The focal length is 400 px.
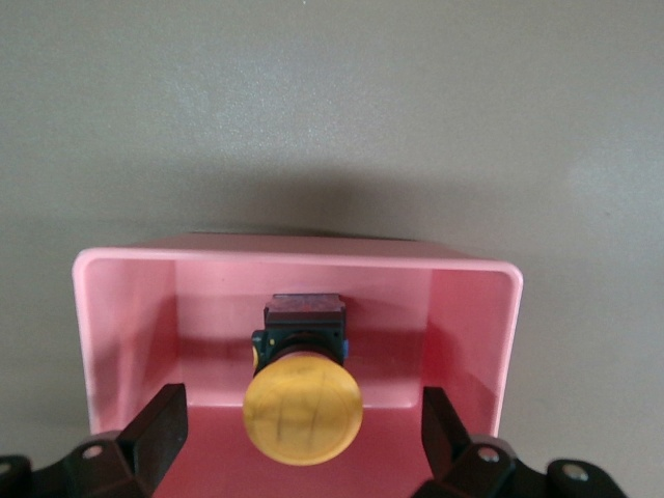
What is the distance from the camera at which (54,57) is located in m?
0.171

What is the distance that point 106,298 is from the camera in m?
0.133

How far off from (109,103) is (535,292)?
226 mm

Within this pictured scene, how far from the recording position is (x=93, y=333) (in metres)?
0.127

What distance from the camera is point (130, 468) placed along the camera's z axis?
0.364 ft

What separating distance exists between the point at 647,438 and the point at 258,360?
9.35 inches

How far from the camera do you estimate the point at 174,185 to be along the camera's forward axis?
185 millimetres

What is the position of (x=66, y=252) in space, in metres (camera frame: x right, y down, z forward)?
(-0.127, 0.001, 0.188)

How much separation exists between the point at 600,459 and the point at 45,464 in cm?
31.1

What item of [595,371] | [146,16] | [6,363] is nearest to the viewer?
[146,16]

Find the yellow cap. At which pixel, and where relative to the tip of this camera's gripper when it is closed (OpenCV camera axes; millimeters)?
(302,418), offset (1, -8, -40)

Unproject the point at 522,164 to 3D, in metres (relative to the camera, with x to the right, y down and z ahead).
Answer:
(0.092, -0.042, 0.195)

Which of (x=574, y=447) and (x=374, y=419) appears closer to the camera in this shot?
(x=374, y=419)

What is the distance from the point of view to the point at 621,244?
0.683 ft

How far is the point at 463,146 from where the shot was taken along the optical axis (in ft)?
0.628

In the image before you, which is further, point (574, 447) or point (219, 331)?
point (574, 447)

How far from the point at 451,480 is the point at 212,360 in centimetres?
14.3

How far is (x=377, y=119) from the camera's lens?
18.6cm
